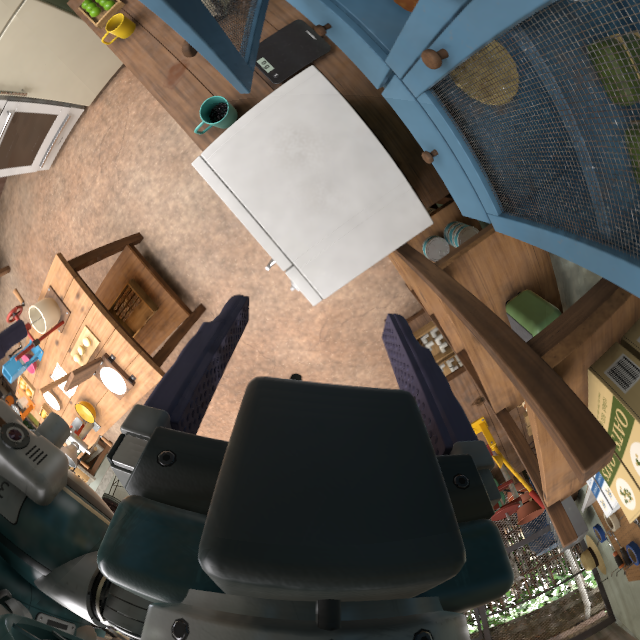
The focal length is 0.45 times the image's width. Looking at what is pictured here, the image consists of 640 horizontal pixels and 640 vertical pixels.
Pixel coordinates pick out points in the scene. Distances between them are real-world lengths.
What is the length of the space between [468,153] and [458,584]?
37.6 cm

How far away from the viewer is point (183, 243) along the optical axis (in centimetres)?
173.3

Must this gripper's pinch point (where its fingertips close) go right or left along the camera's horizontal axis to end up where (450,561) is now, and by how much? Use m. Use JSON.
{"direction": "right", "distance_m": 0.016}

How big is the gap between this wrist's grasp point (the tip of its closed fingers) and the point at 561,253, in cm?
25.5

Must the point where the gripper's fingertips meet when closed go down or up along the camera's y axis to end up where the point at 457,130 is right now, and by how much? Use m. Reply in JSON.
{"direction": "up", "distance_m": 0.221}

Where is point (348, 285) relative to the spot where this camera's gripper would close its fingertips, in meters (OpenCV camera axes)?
(0.188, -0.224, 1.695)

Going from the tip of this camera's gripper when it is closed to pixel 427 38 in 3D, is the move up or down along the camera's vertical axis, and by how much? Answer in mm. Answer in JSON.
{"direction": "up", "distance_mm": 248}

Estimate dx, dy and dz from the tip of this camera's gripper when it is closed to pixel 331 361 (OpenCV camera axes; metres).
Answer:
(0.087, 0.311, 1.961)

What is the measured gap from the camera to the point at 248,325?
2002mm

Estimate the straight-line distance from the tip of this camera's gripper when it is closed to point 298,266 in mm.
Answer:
505

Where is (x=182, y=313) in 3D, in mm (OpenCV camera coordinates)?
(-892, -42, 1721)

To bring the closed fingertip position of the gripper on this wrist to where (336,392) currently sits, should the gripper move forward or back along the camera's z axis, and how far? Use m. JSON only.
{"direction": "back", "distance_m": 0.120}

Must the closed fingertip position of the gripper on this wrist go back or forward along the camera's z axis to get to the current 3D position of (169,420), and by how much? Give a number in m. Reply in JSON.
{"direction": "back", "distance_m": 0.096}

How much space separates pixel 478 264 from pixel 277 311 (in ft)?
5.044

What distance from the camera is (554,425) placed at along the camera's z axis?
194 millimetres

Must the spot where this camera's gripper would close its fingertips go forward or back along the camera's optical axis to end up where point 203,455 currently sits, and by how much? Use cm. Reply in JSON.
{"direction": "back", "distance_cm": 11.4}

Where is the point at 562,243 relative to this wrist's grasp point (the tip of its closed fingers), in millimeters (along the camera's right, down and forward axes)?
(235, -72, 32)

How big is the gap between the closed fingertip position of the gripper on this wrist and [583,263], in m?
0.248

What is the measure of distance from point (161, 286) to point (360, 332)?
138.6 cm

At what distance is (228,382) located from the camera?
88.12 inches
